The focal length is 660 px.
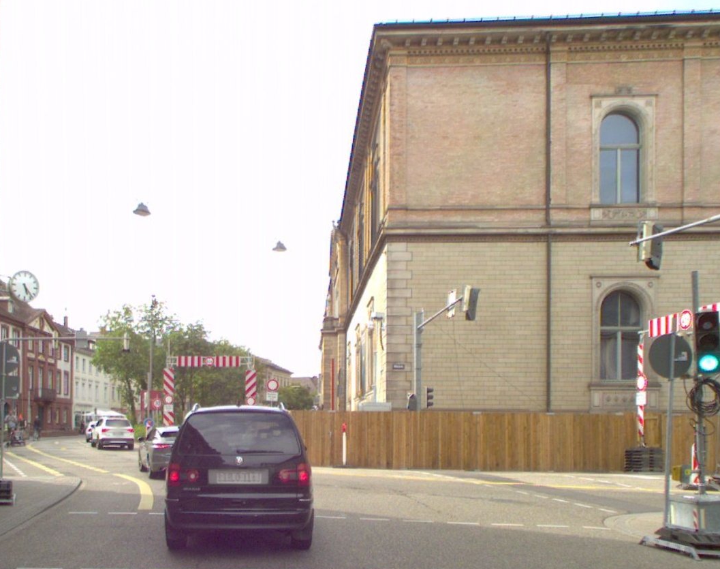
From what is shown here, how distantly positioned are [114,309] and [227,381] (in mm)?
16382

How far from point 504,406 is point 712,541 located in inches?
816

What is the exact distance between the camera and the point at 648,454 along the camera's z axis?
77.2 ft

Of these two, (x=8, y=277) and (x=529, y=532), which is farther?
(x=8, y=277)

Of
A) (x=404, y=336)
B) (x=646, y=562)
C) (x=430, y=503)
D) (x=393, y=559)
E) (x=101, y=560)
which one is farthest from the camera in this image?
(x=404, y=336)

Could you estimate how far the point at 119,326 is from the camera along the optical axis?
53325mm

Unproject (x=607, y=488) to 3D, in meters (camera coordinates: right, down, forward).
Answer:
(6.14, 5.21, 17.73)

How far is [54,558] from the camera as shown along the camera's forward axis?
253 inches

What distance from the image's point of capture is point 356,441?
75.8ft

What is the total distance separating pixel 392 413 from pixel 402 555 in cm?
1601

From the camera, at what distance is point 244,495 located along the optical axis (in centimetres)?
668

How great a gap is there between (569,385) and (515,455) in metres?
7.08

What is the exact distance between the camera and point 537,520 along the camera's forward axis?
36.5 feet

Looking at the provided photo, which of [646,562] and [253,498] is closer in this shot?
[253,498]

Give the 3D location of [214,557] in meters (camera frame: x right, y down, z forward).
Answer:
(-1.56, 2.88, 6.60)

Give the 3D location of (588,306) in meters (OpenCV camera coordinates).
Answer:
(9.11, 1.15, 30.38)

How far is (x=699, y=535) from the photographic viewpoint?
8.61m

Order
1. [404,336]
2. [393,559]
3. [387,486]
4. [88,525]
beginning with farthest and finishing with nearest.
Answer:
[404,336] > [387,486] > [88,525] > [393,559]

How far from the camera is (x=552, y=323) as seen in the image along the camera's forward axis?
1179 inches

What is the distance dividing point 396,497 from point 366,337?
79.5ft

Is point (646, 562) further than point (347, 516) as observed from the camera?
No

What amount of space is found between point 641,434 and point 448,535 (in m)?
17.4

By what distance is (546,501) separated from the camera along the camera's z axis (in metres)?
14.5
